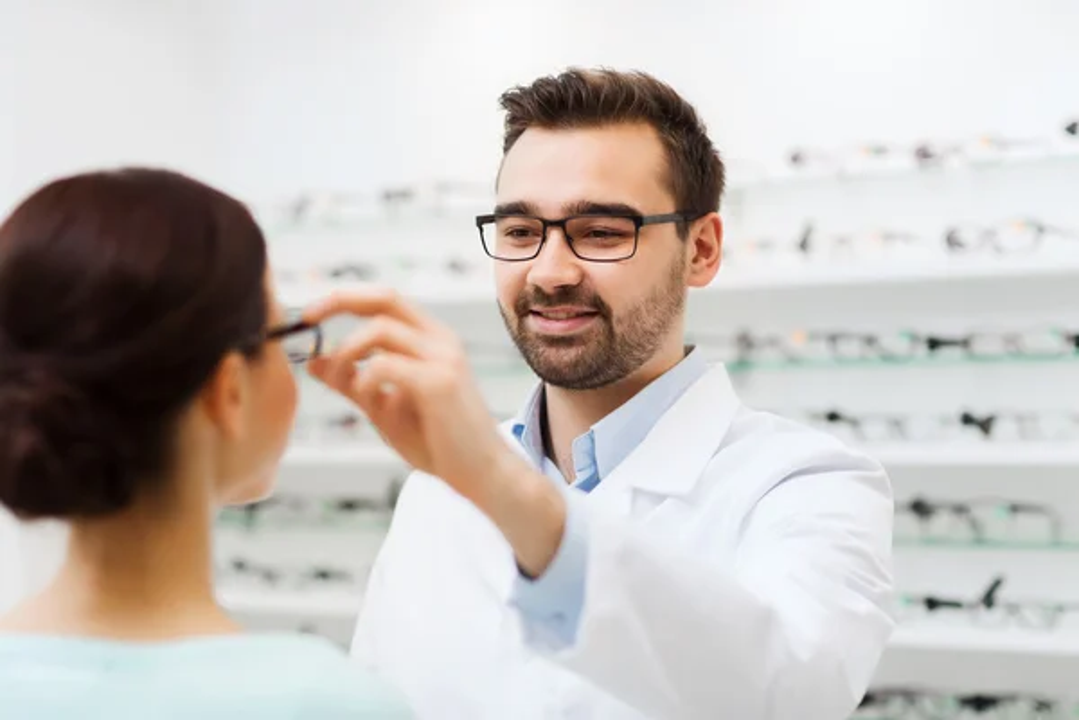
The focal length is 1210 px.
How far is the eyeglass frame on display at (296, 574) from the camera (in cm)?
319.9
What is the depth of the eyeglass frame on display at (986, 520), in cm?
266.0
